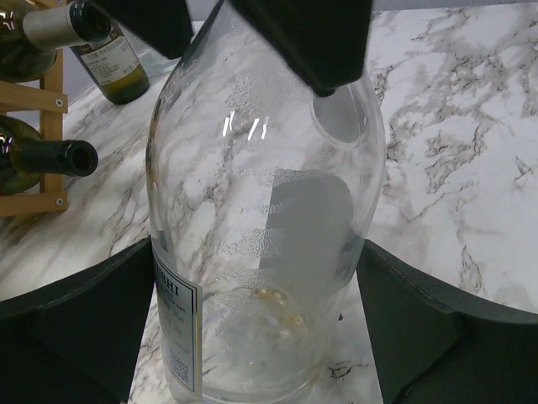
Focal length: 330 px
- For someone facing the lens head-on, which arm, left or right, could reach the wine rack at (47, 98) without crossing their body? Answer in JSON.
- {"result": "right"}
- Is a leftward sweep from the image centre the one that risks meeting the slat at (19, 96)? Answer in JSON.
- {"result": "yes"}
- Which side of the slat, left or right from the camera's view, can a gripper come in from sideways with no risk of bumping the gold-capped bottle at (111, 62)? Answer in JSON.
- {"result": "left"}
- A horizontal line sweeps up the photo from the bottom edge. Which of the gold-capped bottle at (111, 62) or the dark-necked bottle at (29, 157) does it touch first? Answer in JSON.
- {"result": "the dark-necked bottle"}
